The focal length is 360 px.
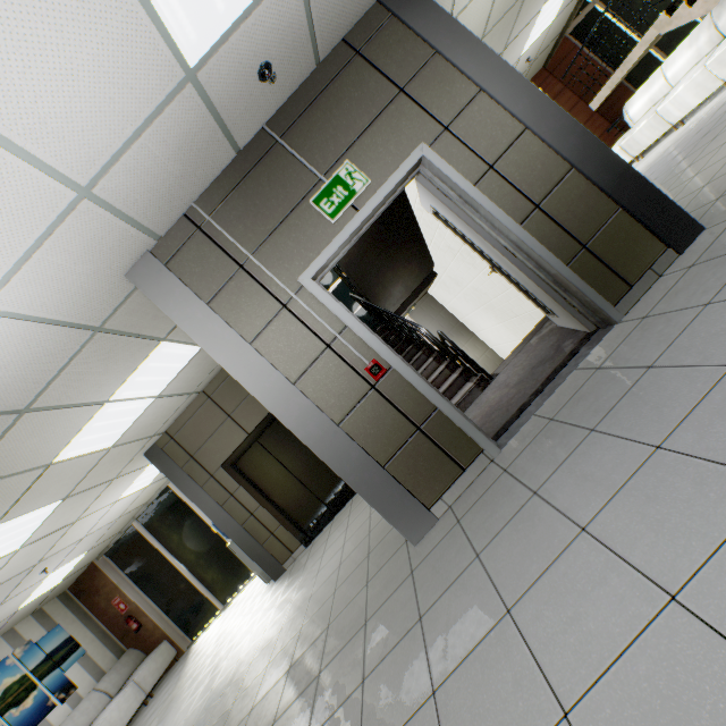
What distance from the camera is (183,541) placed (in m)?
9.41

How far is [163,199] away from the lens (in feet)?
9.24

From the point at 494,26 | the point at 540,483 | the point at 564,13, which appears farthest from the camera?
the point at 564,13

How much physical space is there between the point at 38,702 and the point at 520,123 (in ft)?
40.8

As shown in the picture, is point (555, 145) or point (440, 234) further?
point (440, 234)

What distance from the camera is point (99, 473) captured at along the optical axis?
5.62 meters

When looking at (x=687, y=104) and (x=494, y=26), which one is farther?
(x=687, y=104)

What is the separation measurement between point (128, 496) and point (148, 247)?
267 inches

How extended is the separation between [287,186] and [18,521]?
214 inches

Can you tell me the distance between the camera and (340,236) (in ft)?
9.88

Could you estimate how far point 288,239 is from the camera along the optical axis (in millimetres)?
3053

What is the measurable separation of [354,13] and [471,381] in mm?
3872

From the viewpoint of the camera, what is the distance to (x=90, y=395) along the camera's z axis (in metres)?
3.93

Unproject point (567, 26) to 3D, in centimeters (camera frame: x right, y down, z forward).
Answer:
(457, -751, 811)

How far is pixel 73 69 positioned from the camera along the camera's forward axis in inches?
71.0

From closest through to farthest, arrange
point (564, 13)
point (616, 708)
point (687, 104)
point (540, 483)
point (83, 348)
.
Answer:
point (616, 708) → point (540, 483) → point (83, 348) → point (687, 104) → point (564, 13)

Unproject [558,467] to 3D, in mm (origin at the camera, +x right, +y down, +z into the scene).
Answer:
(1149, 616, 2131)

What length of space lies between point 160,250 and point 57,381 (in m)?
1.60

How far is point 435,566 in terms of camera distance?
244 cm

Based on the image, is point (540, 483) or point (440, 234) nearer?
point (540, 483)

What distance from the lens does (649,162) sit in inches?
277

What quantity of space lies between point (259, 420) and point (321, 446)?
391cm

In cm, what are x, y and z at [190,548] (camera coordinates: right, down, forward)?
(-448, 481, 941)
